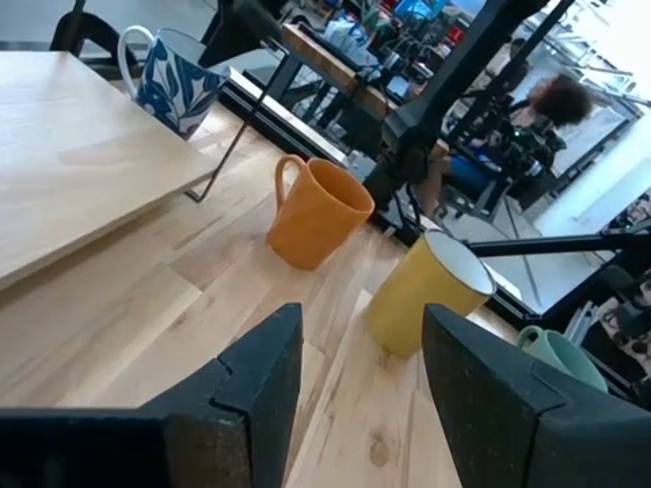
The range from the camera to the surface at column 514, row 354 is 8 centimetres.
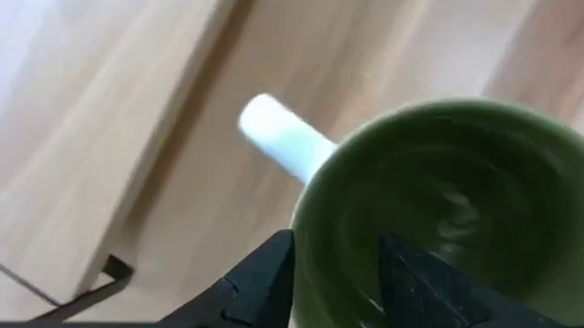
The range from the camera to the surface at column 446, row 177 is 13 centimetres.
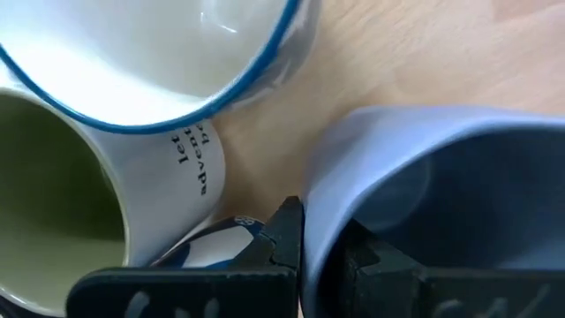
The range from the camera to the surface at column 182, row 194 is 13 centimetres.
